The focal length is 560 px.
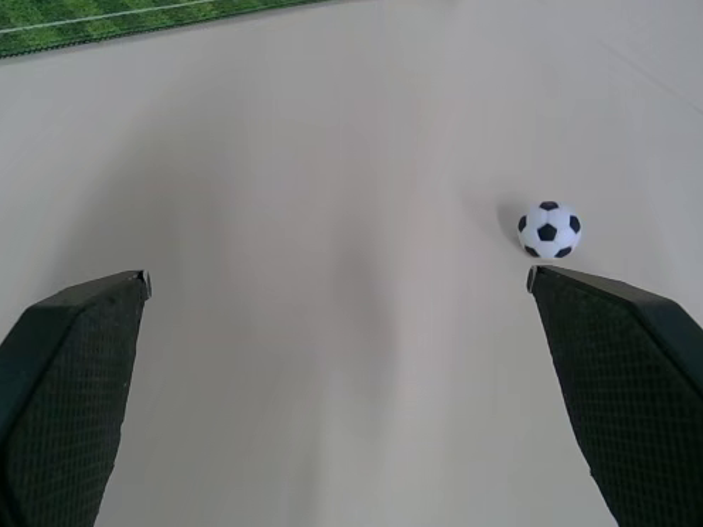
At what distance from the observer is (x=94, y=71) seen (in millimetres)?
221

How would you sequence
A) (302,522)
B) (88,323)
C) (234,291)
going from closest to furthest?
1. (88,323)
2. (302,522)
3. (234,291)

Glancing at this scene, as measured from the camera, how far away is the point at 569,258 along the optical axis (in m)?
0.232

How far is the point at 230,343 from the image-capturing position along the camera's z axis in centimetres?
16.6

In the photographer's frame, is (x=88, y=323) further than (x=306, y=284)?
No

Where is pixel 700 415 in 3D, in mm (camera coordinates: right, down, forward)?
(39, 17, 64)

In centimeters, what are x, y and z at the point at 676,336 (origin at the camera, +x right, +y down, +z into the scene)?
(4.0, 0.9, 7.1)

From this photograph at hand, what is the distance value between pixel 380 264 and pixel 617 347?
5.07 inches

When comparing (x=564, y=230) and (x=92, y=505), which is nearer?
(x=92, y=505)

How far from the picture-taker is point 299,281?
0.188 m

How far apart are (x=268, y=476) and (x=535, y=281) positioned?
0.087 metres

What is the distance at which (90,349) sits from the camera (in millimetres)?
74

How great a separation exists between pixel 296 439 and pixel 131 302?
0.078 metres

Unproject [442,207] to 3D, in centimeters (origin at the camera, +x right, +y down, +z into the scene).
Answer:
(3.7, -2.3, 23.2)

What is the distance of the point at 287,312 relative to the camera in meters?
0.179

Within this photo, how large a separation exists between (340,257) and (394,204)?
0.039 meters

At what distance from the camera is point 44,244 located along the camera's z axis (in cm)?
16.5

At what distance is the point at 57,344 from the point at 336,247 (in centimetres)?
14.2

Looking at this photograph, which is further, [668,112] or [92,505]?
[668,112]

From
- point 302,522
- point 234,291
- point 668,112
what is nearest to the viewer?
point 302,522

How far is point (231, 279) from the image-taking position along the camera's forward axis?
0.180 metres

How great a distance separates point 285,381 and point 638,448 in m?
0.108

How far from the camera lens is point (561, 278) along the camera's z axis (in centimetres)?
9.5
